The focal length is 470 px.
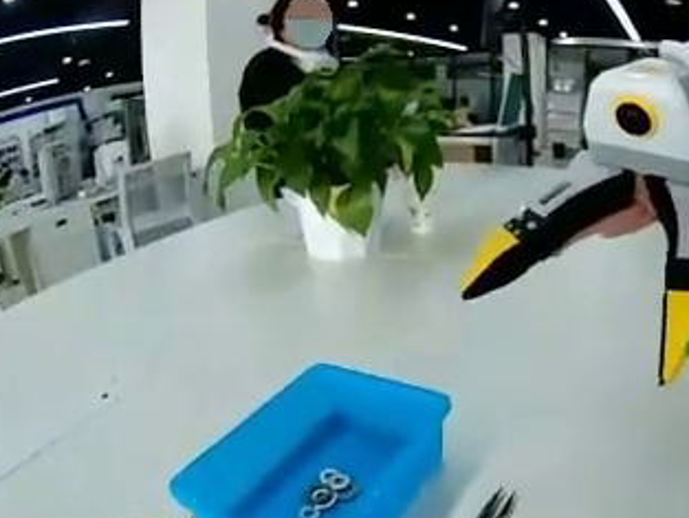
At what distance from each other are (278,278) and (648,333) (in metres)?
0.535

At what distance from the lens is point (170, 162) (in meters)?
2.557

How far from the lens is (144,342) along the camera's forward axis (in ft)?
1.860

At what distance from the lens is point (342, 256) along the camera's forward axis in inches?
31.06

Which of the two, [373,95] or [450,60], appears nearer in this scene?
[373,95]

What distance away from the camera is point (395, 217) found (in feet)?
3.406

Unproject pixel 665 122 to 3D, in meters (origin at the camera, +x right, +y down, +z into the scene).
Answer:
(0.169, -0.082, 0.202)

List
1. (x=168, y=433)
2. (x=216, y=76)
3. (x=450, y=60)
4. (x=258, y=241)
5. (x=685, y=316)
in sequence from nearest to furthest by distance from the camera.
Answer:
(x=685, y=316) → (x=168, y=433) → (x=258, y=241) → (x=216, y=76) → (x=450, y=60)

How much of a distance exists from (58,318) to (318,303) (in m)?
0.474

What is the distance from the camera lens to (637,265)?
647mm

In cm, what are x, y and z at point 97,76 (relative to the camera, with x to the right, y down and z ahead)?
(-337.5, -249.5, 526.8)

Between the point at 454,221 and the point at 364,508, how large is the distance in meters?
0.794

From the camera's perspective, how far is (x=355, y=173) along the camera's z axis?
0.675 metres

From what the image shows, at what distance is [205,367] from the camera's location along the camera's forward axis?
0.490 metres

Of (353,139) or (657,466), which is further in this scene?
(353,139)

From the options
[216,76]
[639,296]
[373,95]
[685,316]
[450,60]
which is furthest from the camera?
[450,60]

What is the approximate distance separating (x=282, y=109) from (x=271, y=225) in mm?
388

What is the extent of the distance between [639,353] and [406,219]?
658 millimetres

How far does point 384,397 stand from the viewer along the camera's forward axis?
0.337 metres

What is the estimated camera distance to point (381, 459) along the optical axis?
0.321m

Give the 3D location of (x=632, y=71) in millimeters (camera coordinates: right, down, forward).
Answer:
(155, -113, 211)

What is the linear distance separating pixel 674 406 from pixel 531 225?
0.756 ft

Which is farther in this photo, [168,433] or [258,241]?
[258,241]
